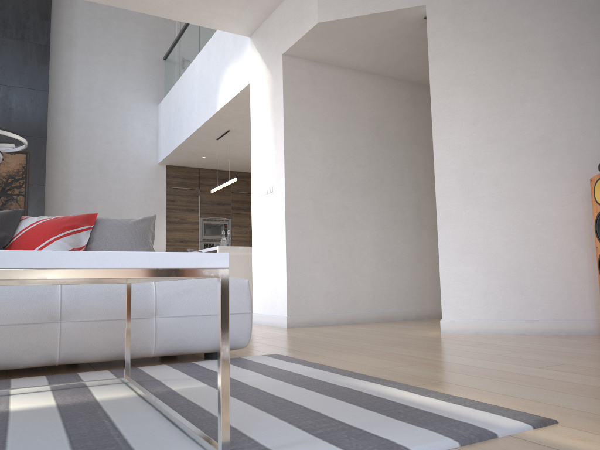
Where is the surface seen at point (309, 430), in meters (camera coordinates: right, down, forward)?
(0.02, 0.51, 1.28)

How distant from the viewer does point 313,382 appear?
1.91 metres

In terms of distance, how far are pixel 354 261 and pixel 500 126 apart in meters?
1.84

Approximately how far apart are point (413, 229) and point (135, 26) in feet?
21.4

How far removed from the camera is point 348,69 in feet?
17.0

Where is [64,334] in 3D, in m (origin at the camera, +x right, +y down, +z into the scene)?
(-1.03, 0.48, 2.27)

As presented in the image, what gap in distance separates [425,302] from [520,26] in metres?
2.72

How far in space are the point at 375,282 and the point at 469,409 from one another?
11.7 feet

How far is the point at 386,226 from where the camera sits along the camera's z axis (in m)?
5.18

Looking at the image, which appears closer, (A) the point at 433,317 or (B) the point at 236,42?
(A) the point at 433,317

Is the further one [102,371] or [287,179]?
[287,179]

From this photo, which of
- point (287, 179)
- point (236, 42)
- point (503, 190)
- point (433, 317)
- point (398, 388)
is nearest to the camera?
point (398, 388)

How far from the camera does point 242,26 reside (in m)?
5.29

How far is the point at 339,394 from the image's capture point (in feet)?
5.57

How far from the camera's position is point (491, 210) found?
3719mm

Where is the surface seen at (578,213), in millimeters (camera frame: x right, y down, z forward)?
(1906, -78, 3555)

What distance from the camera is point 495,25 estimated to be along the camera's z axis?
385cm

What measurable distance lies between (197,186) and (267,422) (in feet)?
26.9

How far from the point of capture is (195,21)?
5172 millimetres

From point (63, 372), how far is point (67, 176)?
261 inches

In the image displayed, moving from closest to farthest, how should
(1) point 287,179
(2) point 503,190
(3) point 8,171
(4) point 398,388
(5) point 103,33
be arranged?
(4) point 398,388
(2) point 503,190
(1) point 287,179
(3) point 8,171
(5) point 103,33

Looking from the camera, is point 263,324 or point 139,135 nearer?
point 263,324

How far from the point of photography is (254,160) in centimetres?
531
